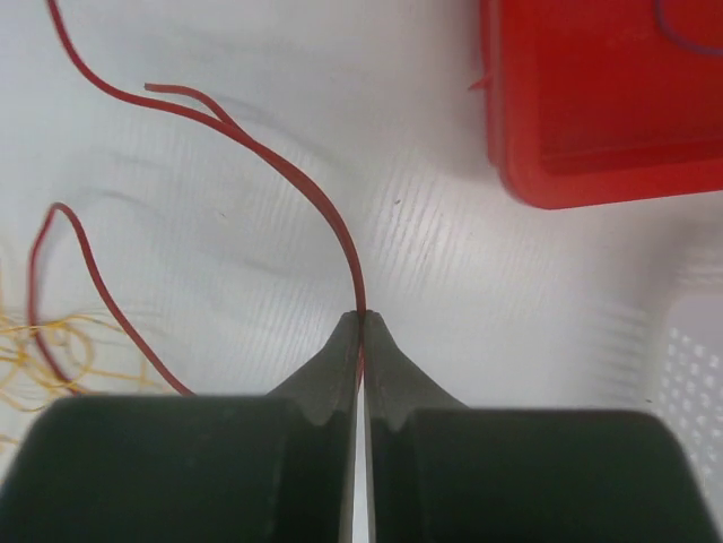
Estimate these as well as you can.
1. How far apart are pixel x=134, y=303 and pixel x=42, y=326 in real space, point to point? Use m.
0.055 metres
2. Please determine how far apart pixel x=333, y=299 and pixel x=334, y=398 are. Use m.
0.175 metres
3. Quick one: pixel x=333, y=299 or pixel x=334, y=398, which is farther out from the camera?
Pixel x=333, y=299
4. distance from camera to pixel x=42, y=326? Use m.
0.249 metres
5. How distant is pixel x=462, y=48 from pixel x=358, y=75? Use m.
0.056 metres
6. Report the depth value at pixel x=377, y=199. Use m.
0.242 metres
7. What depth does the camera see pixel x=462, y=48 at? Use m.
0.227 metres
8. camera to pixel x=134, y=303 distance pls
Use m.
0.249 metres
